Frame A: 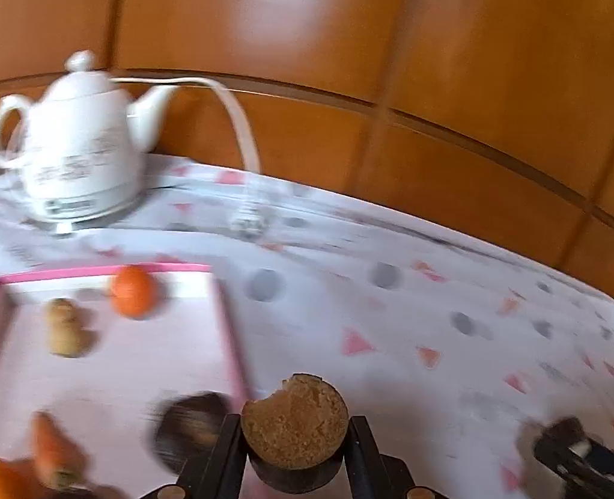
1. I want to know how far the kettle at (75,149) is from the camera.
309 millimeters
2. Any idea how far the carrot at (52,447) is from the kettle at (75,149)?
285 millimeters
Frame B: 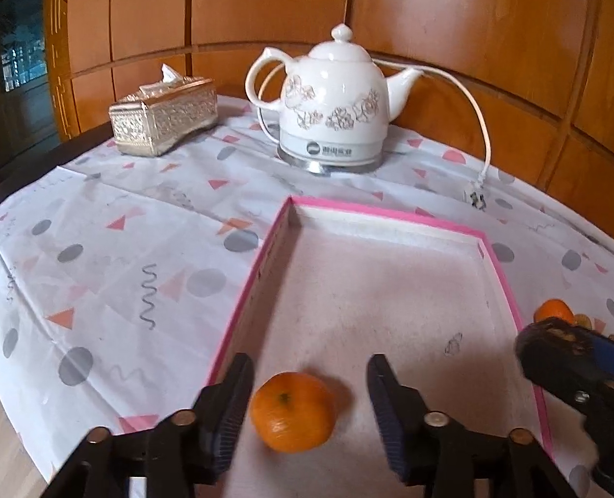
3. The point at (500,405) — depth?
145 millimeters
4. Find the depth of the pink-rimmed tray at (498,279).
201 millimeters
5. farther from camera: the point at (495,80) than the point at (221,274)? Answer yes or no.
yes
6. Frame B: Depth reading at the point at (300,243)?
255 millimeters
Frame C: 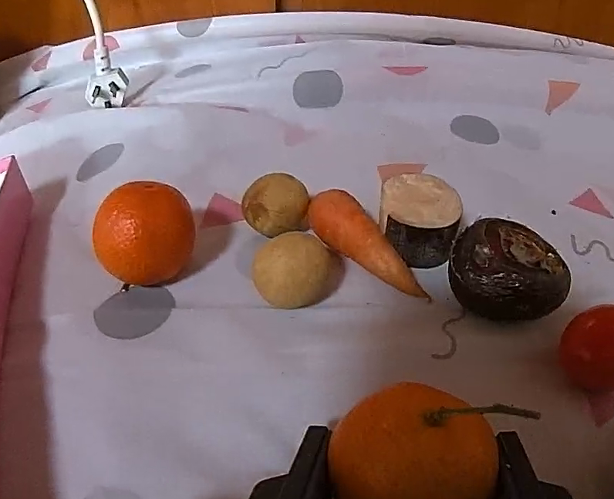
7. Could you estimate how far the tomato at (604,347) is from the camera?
119 millimeters
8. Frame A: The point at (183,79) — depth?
422 millimeters
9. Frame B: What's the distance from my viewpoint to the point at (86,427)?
117 millimeters
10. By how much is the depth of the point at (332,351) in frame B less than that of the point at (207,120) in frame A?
293 millimeters
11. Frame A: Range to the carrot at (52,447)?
137 millimeters
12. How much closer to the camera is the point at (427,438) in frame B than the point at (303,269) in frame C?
90 millimeters
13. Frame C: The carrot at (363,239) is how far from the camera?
172 millimeters
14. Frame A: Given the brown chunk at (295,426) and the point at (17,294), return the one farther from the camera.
the point at (17,294)
